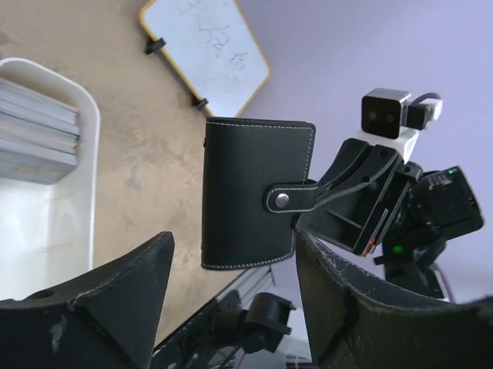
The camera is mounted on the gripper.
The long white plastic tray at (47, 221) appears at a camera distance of 34.2 centimeters.
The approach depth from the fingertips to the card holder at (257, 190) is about 5.0 centimeters.
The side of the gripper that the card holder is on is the right.
